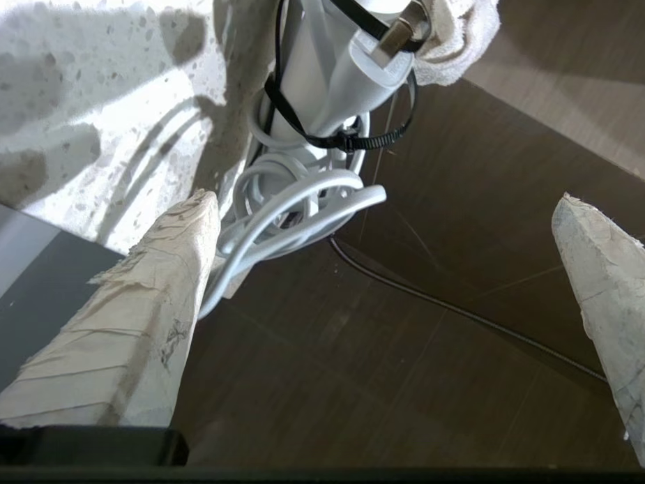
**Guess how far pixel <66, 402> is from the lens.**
About 6.9 cm from the camera.

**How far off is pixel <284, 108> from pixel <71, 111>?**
approx 7.5 cm

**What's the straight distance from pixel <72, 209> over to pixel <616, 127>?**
Best guess: 42.3 cm.

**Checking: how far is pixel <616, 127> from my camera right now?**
Roughly 38.2 cm.

